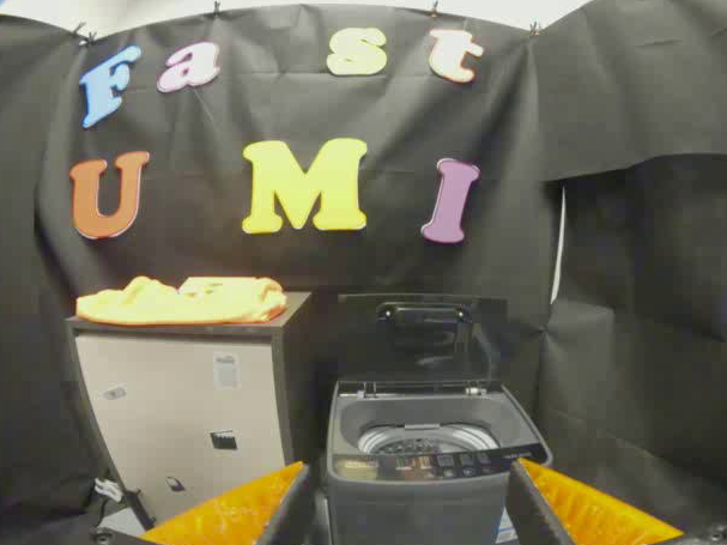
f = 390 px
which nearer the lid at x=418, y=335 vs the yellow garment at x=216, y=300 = yellow garment
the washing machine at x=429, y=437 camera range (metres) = 0.768
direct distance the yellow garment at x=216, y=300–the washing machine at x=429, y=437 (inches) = 20.3
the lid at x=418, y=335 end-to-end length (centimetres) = 34.4
